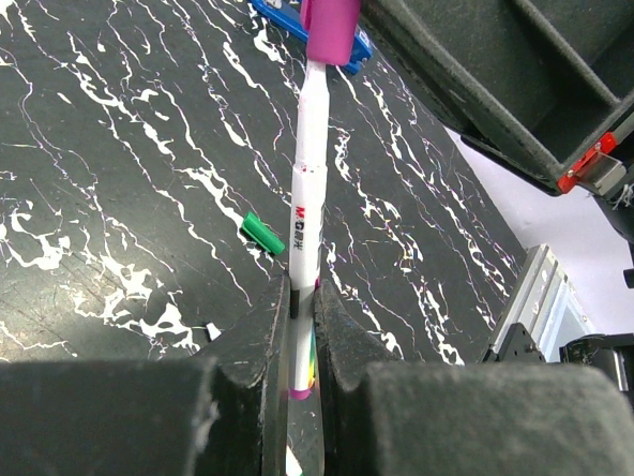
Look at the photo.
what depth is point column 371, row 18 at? Around 10.8 centimeters.
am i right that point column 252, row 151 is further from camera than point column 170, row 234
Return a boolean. True
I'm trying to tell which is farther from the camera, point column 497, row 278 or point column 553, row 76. Point column 497, row 278.
